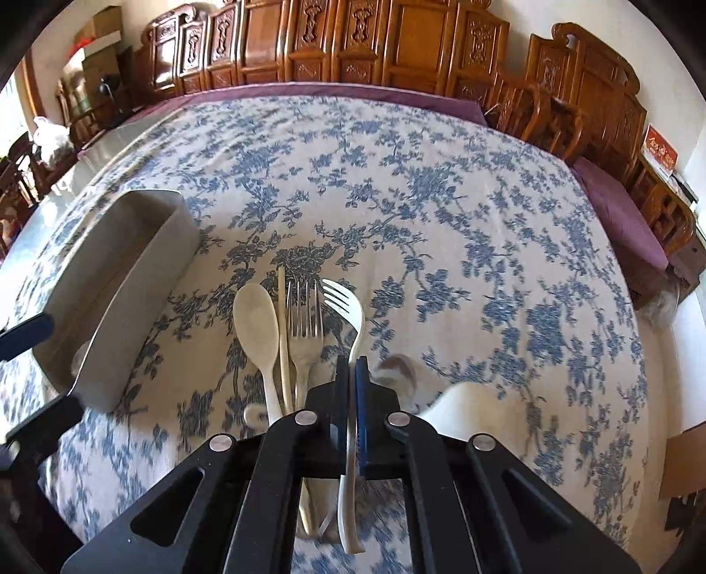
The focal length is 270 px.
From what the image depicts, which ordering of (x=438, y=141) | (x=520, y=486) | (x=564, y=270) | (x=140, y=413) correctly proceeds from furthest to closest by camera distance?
(x=438, y=141), (x=564, y=270), (x=140, y=413), (x=520, y=486)

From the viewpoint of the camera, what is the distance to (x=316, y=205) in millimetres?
268

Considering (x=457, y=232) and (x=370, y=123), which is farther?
(x=370, y=123)

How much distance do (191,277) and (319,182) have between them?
0.174 meters

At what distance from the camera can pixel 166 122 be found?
1.476 feet

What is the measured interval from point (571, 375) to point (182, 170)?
1.778 ft

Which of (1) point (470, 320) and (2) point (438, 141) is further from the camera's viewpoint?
(2) point (438, 141)

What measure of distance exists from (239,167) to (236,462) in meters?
0.353

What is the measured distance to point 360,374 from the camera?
10.7 cm

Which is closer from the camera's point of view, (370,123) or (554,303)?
(554,303)

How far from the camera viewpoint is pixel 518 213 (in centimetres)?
28.6

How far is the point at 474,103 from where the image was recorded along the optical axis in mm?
796

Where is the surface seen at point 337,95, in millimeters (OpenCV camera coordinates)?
(-50, -727, 776)

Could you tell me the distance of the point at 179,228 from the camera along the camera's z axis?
198 millimetres

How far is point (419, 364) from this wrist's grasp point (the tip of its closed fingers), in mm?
75

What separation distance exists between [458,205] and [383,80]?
3.259 feet

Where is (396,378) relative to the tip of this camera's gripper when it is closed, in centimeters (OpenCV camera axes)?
(3.0, 1.9, 5.2)

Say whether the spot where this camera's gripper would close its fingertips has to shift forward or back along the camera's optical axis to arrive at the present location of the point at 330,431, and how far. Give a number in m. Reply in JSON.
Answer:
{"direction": "back", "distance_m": 0.052}

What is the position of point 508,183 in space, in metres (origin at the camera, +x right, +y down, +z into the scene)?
(0.226, -0.165, 0.320)

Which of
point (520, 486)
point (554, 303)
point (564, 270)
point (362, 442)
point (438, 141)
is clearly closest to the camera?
point (520, 486)

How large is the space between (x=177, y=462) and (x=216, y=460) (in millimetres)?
140

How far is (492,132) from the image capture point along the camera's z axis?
0.429 meters

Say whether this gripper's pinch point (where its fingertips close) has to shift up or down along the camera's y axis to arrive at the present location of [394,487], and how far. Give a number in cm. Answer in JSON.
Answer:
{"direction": "down", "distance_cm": 8.4}

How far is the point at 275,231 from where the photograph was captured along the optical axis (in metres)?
0.248

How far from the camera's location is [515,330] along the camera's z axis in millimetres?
201

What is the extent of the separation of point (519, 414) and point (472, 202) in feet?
0.778

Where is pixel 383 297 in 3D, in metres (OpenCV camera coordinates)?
(0.025, 0.000, 0.214)
